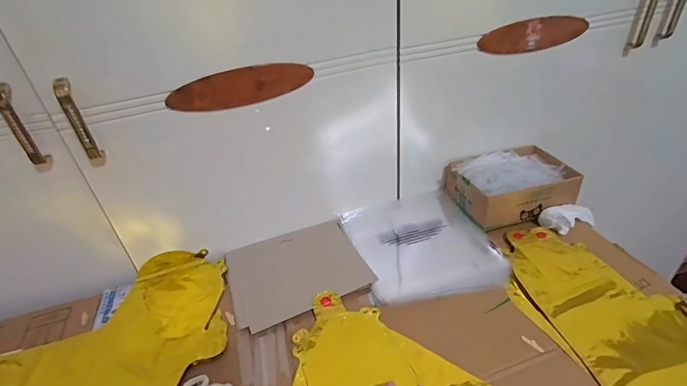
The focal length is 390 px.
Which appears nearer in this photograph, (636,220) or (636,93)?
(636,93)

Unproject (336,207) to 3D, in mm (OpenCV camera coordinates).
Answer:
(-13, 27, 725)

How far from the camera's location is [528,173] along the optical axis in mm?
667

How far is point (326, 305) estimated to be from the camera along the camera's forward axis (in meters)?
0.555

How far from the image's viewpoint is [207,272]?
25.27 inches

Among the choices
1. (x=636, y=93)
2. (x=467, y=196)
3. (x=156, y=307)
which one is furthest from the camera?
(x=636, y=93)

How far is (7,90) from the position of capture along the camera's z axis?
1.522 ft

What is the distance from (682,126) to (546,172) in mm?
649

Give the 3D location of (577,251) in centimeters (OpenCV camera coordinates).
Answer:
(35.8, 9.0, 60.2)

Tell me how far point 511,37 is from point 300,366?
1.906 ft

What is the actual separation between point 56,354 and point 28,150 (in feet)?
0.899

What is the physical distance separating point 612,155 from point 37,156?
1.431 meters

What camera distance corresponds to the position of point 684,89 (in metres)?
0.960

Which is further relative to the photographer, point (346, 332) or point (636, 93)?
point (636, 93)

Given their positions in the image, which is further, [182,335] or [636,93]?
[636,93]

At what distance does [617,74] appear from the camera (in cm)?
106.3

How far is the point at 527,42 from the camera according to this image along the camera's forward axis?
63.8 centimetres

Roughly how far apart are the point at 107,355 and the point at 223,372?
0.163 m

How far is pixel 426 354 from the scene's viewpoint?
489mm

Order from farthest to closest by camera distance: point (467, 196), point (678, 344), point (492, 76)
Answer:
point (492, 76) > point (467, 196) > point (678, 344)

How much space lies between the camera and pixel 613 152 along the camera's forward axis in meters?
1.219

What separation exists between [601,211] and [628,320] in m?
0.966

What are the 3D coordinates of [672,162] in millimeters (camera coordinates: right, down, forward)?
(908, -84, 1085)
